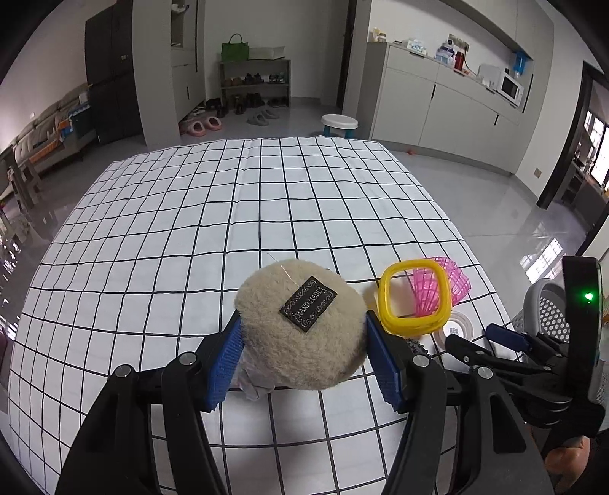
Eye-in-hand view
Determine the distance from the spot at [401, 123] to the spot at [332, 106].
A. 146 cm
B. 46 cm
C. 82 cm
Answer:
A
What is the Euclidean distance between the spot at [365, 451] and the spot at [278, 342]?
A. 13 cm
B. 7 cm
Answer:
A
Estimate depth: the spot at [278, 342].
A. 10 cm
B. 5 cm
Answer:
A
